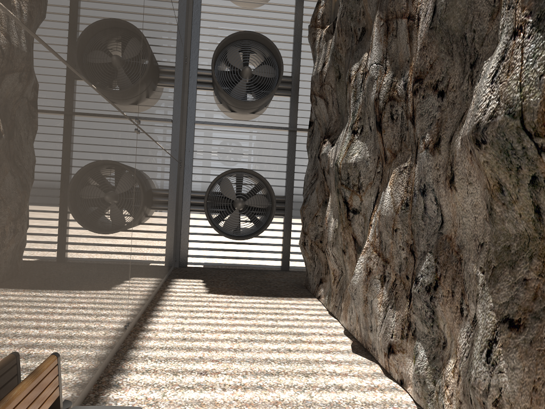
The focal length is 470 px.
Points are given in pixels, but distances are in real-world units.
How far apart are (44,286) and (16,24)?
1465 mm

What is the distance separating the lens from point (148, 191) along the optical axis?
660 centimetres

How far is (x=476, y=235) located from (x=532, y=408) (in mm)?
1252

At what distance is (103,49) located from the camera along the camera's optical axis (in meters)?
3.84

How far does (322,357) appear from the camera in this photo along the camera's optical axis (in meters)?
5.35

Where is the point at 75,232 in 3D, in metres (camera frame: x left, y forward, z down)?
(1.40, 3.36, 0.20)

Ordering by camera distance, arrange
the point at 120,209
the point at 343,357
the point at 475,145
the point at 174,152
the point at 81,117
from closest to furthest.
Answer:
the point at 475,145
the point at 81,117
the point at 120,209
the point at 343,357
the point at 174,152

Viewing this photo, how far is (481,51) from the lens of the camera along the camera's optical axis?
11.7ft

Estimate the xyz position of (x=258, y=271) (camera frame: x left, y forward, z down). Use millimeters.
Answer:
(333, 11566, 1650)

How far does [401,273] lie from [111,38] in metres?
3.58

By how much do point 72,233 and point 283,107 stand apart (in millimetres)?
9320

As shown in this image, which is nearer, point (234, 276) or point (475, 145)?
point (475, 145)

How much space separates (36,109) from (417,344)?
3651 millimetres

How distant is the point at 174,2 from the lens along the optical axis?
844 centimetres

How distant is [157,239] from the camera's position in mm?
7921

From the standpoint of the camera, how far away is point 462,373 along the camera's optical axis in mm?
3395

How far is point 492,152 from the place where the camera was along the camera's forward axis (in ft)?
9.70

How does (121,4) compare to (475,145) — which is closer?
(475,145)

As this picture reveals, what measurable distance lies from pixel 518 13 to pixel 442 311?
92.1 inches

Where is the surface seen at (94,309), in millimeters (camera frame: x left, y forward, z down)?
(1508, 3997, 886)

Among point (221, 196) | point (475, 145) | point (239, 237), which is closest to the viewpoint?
point (475, 145)

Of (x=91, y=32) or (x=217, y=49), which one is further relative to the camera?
(x=217, y=49)

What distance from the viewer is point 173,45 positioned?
28.6 feet
